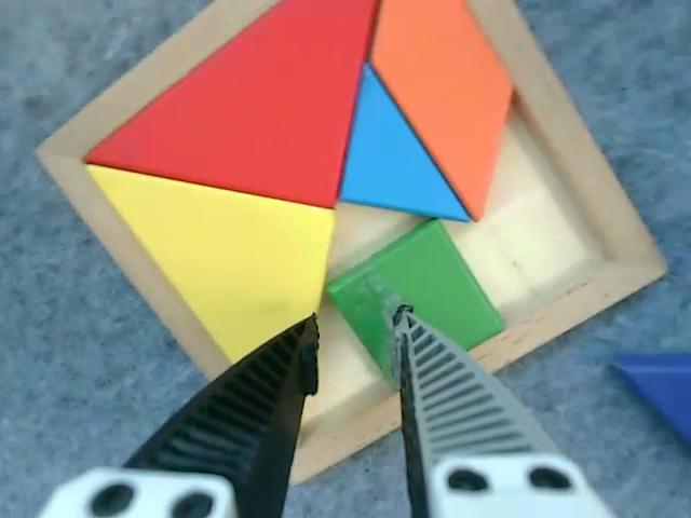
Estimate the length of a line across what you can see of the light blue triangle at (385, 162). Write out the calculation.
Real size ~ 2.3 cm
Endpoints: (340, 193), (419, 140)
Size in the image = sqrt((419 - 340)**2 + (193 - 140)**2) = 95 px
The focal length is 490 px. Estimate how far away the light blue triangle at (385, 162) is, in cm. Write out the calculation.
Distance = focal length * real size / size in the image = 490 * 2.3 / 95 = 11.9 cm
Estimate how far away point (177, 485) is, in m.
0.07
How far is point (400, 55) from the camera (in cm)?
11.5
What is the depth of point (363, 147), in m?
0.12
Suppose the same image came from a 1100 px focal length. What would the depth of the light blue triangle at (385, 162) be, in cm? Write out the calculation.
Distance = focal length * real size / size in the image = 1100 * 2.3 / 95 = 26.6 cm
